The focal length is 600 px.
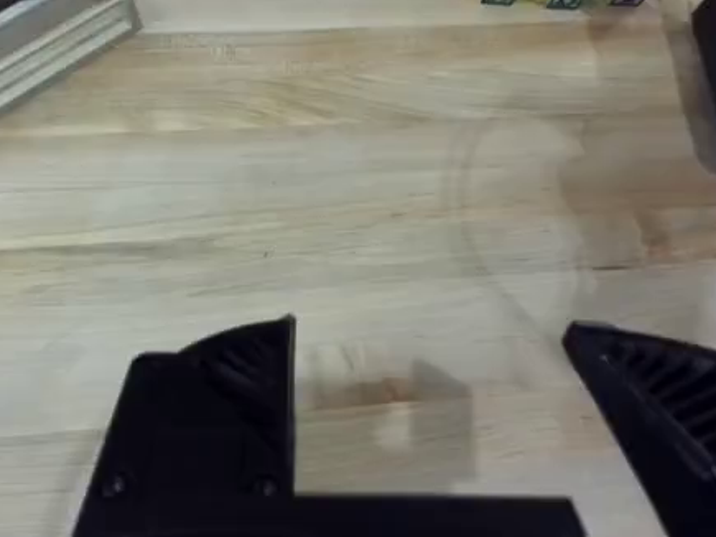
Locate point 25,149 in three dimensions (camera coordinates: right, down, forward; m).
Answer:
(-0.263, -0.095, 0.454)

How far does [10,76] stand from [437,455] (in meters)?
0.44

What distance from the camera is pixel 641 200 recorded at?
0.53 meters

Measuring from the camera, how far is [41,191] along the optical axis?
0.45 metres

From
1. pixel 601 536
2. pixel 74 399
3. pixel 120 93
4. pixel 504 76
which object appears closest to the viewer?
pixel 74 399

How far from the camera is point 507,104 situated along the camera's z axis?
0.53 m

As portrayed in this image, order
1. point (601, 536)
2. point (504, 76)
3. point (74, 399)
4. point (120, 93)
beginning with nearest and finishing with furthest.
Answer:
point (74, 399), point (601, 536), point (120, 93), point (504, 76)

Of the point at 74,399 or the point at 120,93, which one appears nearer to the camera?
the point at 74,399

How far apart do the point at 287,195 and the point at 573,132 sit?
253 millimetres

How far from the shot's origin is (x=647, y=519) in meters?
0.45

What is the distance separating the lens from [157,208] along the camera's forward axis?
458mm

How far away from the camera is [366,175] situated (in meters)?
0.49

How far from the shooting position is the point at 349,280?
46.7 cm

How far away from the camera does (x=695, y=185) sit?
21.25 inches

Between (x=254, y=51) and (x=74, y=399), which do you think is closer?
(x=74, y=399)

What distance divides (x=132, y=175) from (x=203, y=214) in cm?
6.5

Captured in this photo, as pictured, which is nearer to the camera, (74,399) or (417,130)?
(74,399)

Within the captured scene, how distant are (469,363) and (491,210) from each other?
0.13 meters

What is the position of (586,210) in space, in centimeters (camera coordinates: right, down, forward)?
(18.7, -4.8, 51.7)

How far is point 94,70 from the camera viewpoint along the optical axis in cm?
48.3

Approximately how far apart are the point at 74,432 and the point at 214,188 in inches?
8.25

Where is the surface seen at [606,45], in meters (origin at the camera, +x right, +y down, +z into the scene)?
(0.221, -0.199, 0.568)

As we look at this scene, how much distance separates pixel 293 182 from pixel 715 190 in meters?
0.36
